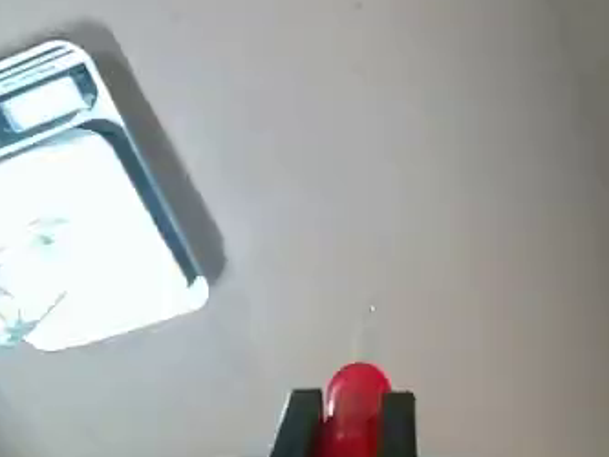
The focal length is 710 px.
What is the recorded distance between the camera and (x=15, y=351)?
58.9 cm

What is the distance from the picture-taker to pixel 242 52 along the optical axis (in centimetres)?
45.6

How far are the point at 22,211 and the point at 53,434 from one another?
0.218 metres

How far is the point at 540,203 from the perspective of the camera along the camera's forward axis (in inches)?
18.27

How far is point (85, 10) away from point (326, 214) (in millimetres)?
205

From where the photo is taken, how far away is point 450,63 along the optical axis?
1.428 ft

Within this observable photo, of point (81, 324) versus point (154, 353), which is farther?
point (154, 353)

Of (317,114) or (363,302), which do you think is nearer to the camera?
(317,114)

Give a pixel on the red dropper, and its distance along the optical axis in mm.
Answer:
(355,428), 150 mm

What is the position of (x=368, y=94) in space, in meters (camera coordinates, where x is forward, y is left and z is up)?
(0.453, -0.042, 0.087)

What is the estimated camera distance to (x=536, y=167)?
0.454 m

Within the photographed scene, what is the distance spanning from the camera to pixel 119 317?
52.5cm

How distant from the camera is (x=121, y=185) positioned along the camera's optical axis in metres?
0.477

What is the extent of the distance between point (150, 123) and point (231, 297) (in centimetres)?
13.9

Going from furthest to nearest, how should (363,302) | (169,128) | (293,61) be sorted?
(363,302) > (169,128) > (293,61)

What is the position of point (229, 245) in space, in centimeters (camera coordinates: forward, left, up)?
(51.8, 5.2, -1.1)

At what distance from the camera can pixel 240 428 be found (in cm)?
58.7

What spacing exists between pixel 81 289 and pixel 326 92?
22.0 centimetres
